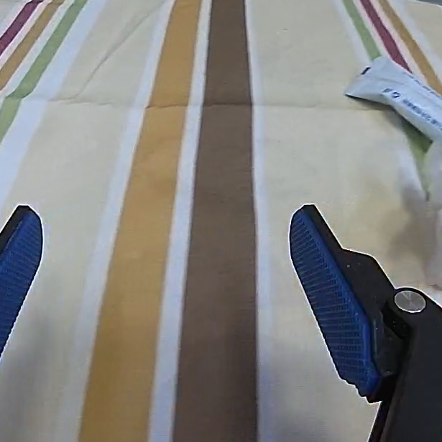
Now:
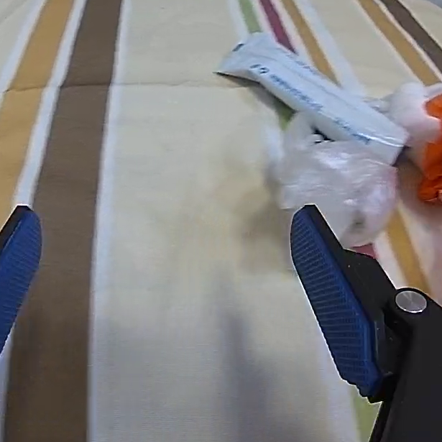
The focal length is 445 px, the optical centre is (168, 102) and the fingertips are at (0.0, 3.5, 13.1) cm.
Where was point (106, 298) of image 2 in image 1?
[269, 315]
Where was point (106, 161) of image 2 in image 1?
[257, 181]
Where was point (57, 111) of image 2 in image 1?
[202, 130]
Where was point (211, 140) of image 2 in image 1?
[350, 162]
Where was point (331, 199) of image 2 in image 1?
out of view
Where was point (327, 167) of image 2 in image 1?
out of view
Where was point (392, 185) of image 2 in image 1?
out of view
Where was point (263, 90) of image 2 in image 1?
[394, 114]
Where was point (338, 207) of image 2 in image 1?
out of view
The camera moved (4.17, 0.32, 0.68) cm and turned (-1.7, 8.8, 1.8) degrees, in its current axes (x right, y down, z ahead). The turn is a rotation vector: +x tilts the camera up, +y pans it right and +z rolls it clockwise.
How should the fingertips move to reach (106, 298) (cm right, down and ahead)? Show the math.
Same point in image 1: (269, 315)
Lens distortion: too large to triangulate
Estimated depth ≈ 15.8 cm
Right of the camera ≈ -2.4 cm
Down from the camera ≈ 7.5 cm
Offset = (right, down, depth) - fingertips = (-2.4, 7.5, 15.8) - (0.0, 3.5, 13.1) = (-2.4, 4.0, 2.7) cm
Between the fingers? no
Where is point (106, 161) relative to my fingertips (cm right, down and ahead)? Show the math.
Same point in image 1: (257, 181)
Lens distortion: small
With the camera's turn undone = (257, 181) rotated by (1.7, -8.8, -1.8) degrees = (189, 164)
Parallax in x = 189 - 106 = 83 px
Pixels from centre = 189 - 168 = 21 px
Depth = (focal length * move right - pixels from centre * move ahead) / parallax = (445 * 4.17 - 21 * 0.68) / 83 = (1855.65 - 14.28) / 83 = 1841.37 / 83 = 22.2 cm
Right of the camera = (x - centre x) * depth / focal length = (106 - 168) * 22.2 / 445 = -3.1 cm
Down from the camera = (y - centre y) * depth / focal length = (161 - 102) * 22.2 / 445 = 2.9 cm
Offset = (right, down, depth) - fingertips = (-3.1, 2.9, 22.2) - (0.0, 3.5, 13.1) = (-3.1, -0.6, 9.1) cm
Between the fingers? no
